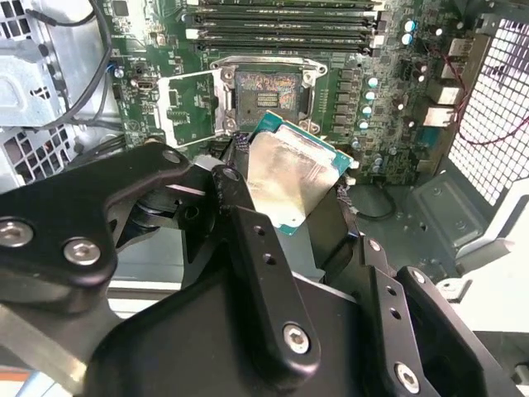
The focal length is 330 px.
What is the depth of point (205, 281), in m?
0.074
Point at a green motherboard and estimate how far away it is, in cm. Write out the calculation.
Location: (344, 69)
Edge pixels: (113, 92), (426, 92)
Size in the image = 426 − 113 = 313 px
True size ≈ 28.5 cm
Depth = focal length × true size ÷ size in the image = 330 × 28.5 ÷ 313 = 30.0 cm
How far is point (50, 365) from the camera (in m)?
0.055
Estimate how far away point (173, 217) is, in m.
0.104
